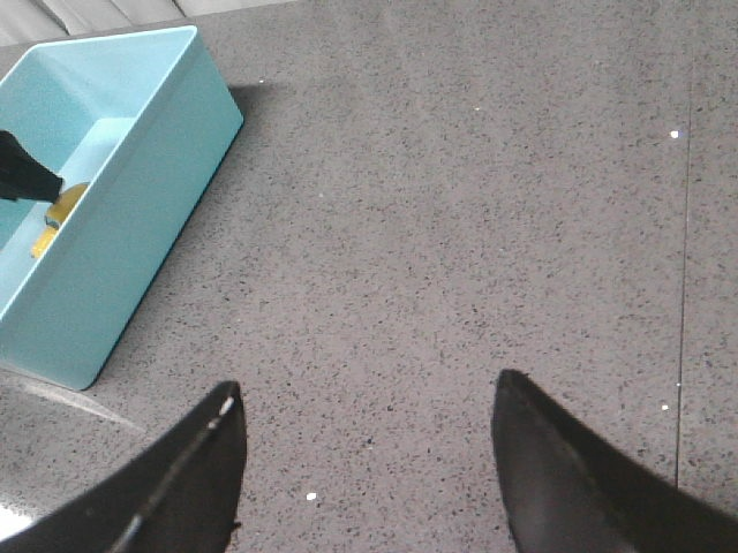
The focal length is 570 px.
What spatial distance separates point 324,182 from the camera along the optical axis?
49.2 centimetres

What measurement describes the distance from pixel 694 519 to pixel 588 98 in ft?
1.414

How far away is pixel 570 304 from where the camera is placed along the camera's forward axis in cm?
35.5

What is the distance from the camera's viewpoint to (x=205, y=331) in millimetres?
444

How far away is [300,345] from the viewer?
1.334 ft

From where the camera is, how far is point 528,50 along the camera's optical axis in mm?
496

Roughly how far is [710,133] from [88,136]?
0.618m

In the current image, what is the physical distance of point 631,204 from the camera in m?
0.379

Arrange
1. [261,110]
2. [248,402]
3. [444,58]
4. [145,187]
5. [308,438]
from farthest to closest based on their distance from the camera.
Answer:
1. [261,110]
2. [444,58]
3. [145,187]
4. [248,402]
5. [308,438]

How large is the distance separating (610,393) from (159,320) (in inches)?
13.37

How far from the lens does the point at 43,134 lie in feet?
2.029

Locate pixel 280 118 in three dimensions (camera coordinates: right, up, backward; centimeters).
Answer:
(-8.4, 14.4, -56.5)

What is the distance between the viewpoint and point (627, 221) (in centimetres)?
37.3

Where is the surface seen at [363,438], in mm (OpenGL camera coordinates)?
(-1, -109, -353)

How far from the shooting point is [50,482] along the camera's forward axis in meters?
0.416

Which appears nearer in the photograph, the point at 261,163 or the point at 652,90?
the point at 652,90

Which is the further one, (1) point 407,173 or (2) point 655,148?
(1) point 407,173

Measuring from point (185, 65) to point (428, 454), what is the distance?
0.373 metres

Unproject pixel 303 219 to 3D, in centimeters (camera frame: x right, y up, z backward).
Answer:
(-5.2, 3.7, -47.5)

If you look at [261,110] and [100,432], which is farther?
[261,110]

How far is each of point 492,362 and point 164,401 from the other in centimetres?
24.0

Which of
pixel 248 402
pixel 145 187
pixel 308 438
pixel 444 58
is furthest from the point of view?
pixel 444 58

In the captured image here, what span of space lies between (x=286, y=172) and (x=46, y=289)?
0.216 m
